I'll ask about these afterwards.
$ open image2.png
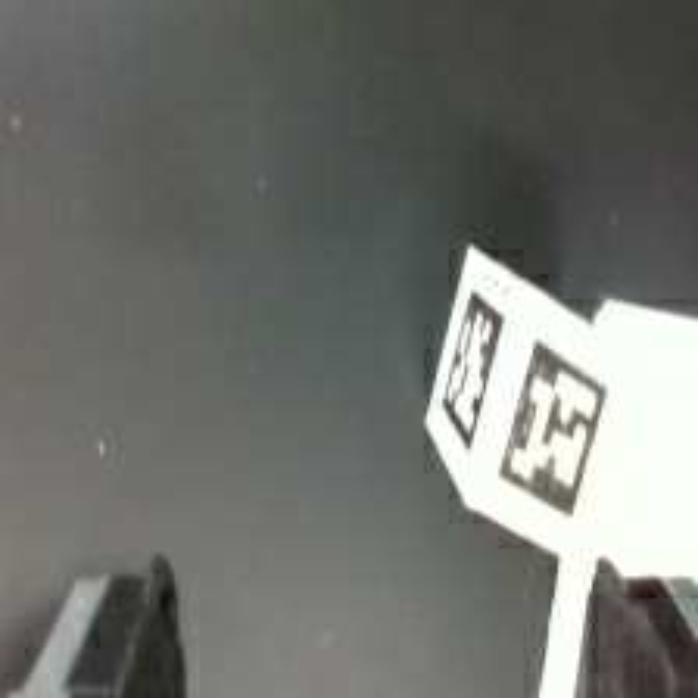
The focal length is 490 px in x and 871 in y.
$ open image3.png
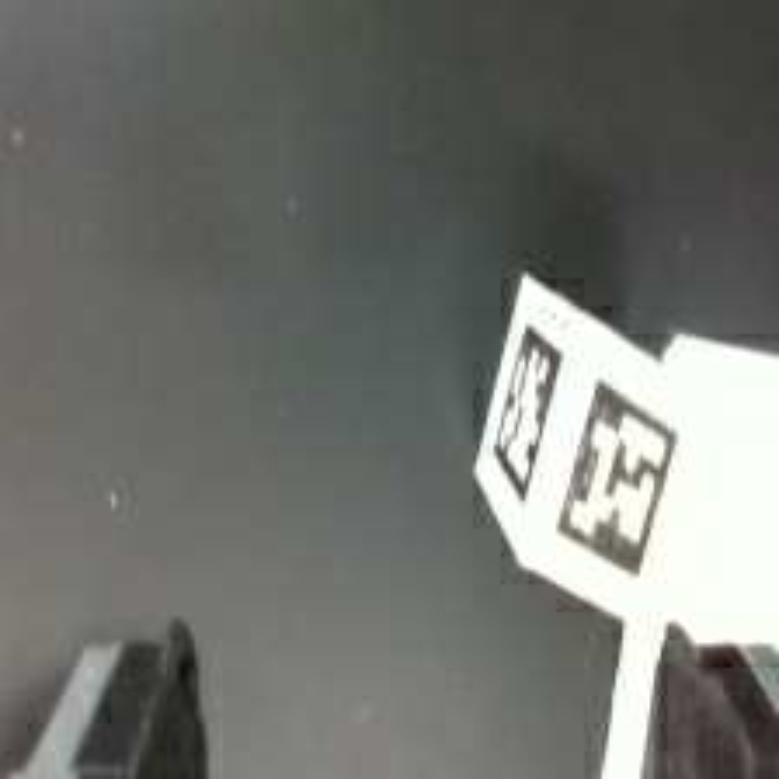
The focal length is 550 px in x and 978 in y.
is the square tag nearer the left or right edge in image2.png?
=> right
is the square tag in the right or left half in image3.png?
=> right
